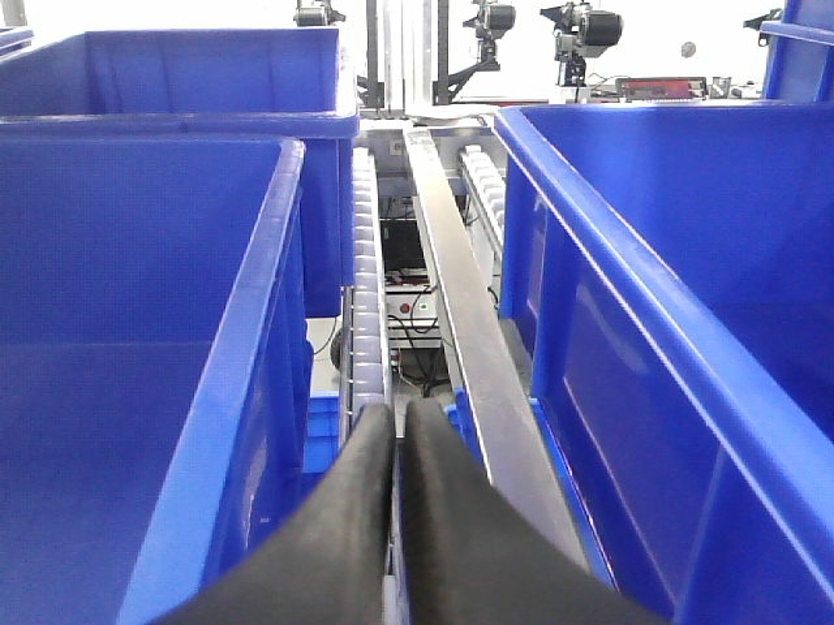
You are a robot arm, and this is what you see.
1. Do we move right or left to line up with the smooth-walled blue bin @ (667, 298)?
right
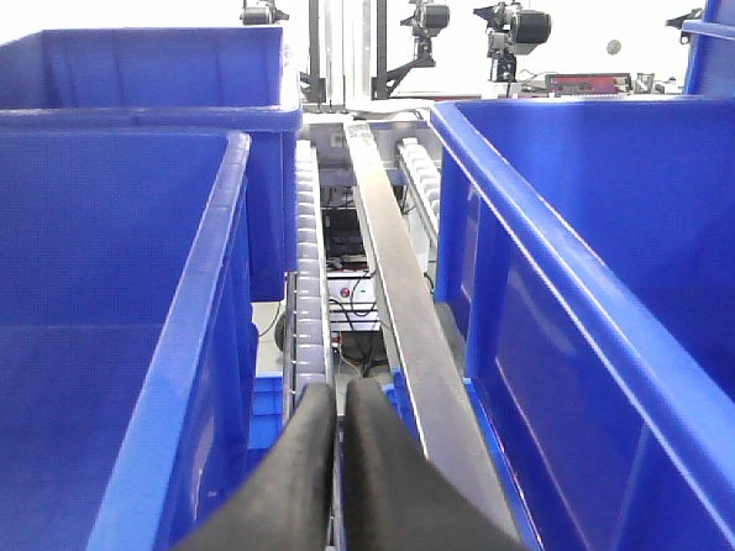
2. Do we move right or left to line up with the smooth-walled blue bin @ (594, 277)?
right
